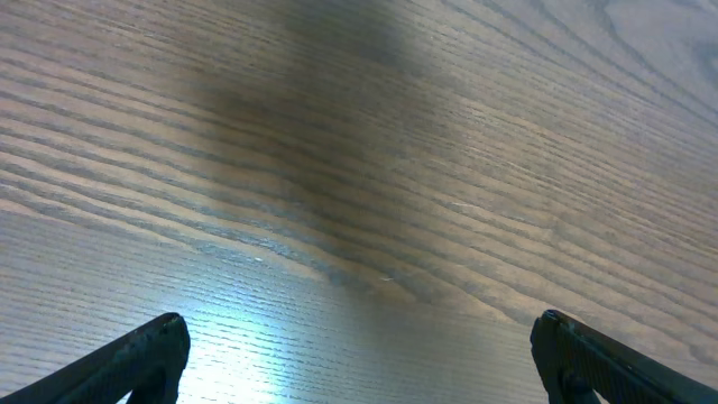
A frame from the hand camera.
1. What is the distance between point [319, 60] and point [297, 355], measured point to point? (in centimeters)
approximately 18.2 centimeters
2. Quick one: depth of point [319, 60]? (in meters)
approximately 0.228 meters
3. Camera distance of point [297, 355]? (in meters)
approximately 0.219 meters
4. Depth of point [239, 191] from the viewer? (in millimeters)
approximately 214 millimeters
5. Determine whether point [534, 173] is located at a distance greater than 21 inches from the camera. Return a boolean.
false
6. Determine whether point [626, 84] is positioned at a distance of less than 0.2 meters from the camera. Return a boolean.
false
